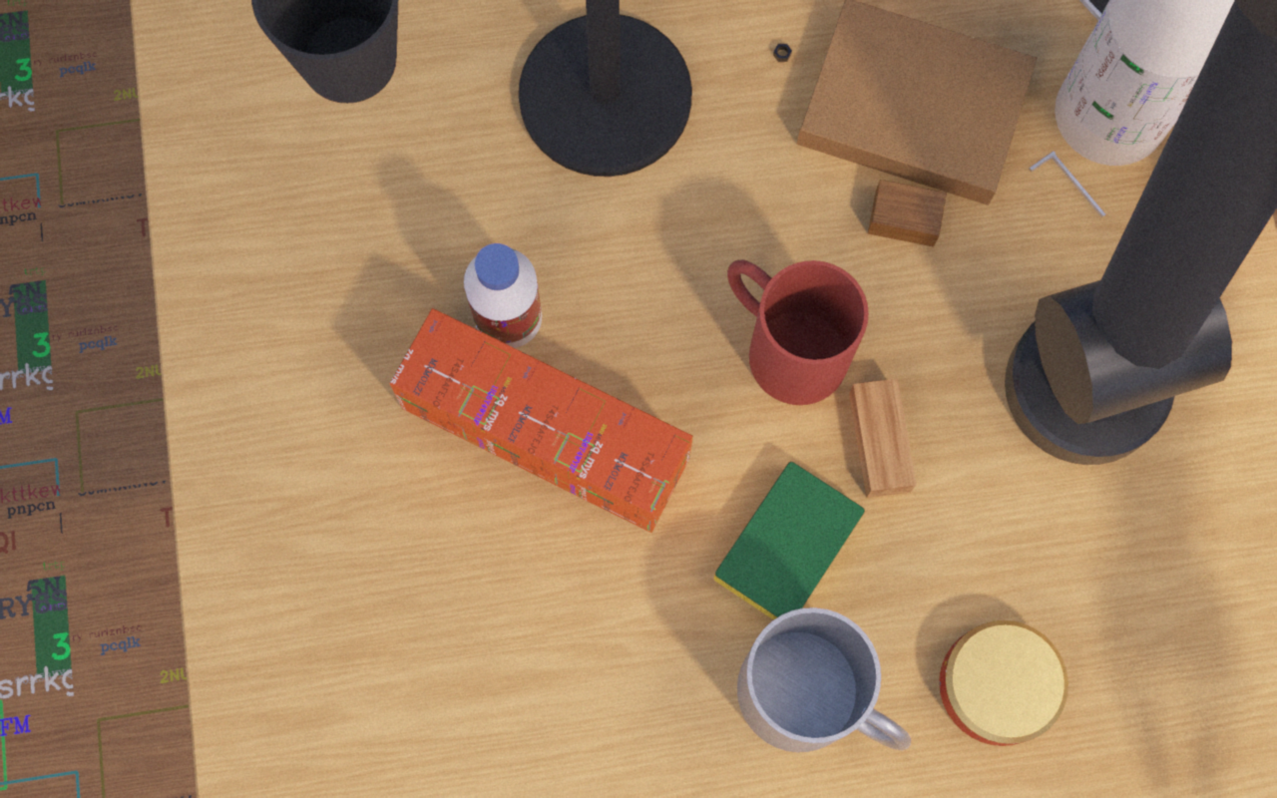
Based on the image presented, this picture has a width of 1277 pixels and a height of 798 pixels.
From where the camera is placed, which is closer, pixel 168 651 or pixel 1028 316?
pixel 1028 316

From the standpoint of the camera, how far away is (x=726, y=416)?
1.26 m

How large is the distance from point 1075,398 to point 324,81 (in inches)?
20.92

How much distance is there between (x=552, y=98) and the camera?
1309 millimetres

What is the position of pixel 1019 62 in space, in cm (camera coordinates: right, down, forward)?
(29.2, -25.8, 130.3)

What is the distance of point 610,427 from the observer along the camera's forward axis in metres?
1.18

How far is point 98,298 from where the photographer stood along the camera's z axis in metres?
2.13

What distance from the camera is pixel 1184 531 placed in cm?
123.9

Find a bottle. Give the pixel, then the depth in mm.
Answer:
(504, 294), 1179 mm

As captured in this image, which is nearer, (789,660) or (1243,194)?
(1243,194)

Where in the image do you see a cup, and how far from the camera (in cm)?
(334, 36), 104.9 cm

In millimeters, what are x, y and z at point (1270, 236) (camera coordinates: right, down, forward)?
(482, -124, 1298)

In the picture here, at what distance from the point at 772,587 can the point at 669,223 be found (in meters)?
0.29

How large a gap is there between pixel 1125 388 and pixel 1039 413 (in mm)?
120

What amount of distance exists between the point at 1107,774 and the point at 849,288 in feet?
1.27

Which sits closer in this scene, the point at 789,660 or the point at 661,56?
the point at 789,660

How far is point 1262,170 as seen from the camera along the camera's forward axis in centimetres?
87.2

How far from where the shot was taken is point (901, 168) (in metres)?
1.29

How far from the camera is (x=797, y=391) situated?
4.020ft
